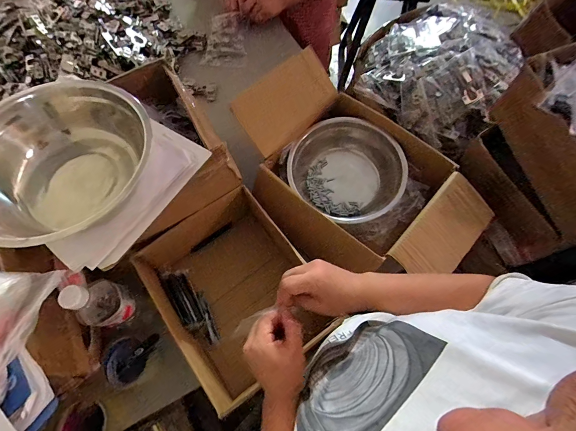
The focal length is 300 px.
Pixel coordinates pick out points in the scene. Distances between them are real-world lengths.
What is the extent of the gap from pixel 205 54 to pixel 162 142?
0.551 m

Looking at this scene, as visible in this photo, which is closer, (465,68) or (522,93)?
(522,93)

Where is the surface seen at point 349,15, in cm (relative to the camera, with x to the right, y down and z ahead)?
(38.1, -124.0, 188.7)

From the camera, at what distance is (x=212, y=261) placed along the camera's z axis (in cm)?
68.1

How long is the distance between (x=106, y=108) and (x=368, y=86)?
1.983 ft

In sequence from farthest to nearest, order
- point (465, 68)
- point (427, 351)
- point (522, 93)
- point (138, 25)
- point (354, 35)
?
point (354, 35)
point (138, 25)
point (465, 68)
point (522, 93)
point (427, 351)

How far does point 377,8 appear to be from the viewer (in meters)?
1.868

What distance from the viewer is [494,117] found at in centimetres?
75.1

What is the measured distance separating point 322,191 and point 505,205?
0.399 m

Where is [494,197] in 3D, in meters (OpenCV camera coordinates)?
(0.467, -0.041, 0.686)

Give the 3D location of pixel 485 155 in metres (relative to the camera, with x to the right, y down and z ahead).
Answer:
(0.427, -0.130, 0.656)

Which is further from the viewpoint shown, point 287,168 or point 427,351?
point 287,168

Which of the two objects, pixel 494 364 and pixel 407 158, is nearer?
pixel 494 364

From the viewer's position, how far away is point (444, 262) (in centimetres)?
56.6

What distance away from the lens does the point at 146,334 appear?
0.572 m

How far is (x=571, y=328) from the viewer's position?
239mm

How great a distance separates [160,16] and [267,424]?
108.3 cm

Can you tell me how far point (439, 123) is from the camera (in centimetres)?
74.6

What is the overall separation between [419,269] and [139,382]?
0.547 metres

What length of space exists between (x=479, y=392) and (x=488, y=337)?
2.22 inches

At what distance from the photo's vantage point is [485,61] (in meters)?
0.784

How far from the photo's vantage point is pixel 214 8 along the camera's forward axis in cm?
98.0

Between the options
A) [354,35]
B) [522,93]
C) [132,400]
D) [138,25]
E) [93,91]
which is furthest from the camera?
[354,35]
